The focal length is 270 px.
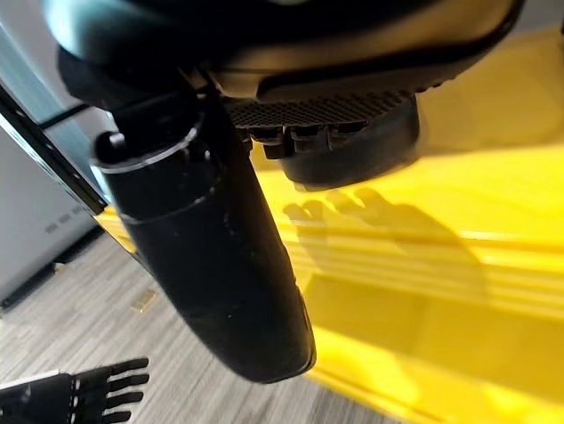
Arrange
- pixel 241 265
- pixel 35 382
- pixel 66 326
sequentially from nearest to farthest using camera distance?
pixel 241 265 → pixel 35 382 → pixel 66 326

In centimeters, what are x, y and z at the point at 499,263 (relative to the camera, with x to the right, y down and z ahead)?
(12.8, 3.0, 15.9)

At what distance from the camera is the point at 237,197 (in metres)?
0.063

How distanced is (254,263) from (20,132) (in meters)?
0.605

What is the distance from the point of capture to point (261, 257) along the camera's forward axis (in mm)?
70

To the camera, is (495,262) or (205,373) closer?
(495,262)

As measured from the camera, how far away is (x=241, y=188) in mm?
64

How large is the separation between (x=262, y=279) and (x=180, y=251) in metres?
0.023

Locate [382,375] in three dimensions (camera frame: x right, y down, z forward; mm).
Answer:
(180, 294, 477)

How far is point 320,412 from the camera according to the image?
25.39 inches

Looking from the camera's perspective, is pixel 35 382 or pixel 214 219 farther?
pixel 35 382

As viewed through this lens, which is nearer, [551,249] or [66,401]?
[551,249]

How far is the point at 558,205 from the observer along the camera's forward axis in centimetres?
17.1

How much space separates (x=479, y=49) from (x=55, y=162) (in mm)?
627

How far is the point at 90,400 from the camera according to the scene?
30.3 cm

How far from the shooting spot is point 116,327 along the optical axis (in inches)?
49.35

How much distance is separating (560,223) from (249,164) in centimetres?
20.1

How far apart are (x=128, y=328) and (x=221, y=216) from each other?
57.25 inches

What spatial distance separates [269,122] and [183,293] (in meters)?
0.051

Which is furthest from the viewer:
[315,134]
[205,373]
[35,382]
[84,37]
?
[205,373]

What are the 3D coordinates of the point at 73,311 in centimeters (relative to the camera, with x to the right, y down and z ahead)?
(-120.5, 57.3, 152.5)

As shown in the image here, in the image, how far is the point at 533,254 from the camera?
0.155 metres

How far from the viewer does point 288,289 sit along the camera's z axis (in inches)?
3.07
